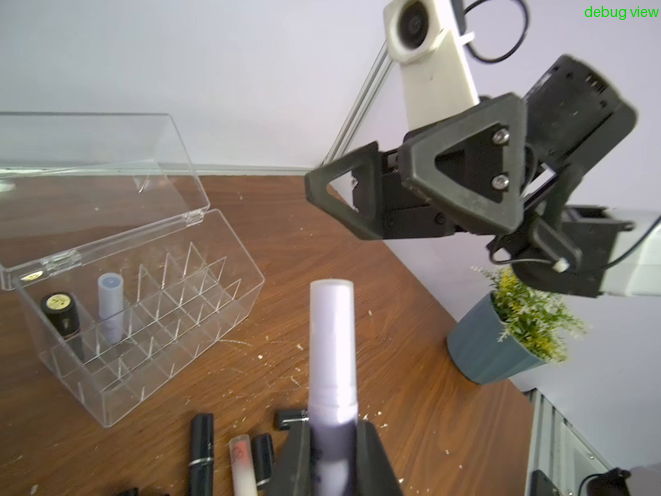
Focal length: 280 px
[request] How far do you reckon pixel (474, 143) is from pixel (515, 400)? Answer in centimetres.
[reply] 56.0 cm
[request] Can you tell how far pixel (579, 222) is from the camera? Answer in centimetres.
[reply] 21.2 cm
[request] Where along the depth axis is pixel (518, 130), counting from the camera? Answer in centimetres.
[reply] 15.1 cm
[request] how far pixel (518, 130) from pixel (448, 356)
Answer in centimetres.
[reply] 44.9 cm
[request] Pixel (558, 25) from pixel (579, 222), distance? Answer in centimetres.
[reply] 44.1 cm
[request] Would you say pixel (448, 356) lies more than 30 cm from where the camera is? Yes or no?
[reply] yes
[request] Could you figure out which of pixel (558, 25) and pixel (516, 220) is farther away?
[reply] pixel (558, 25)
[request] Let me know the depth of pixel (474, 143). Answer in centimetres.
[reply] 15.7 cm
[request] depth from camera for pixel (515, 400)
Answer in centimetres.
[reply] 51.8 cm
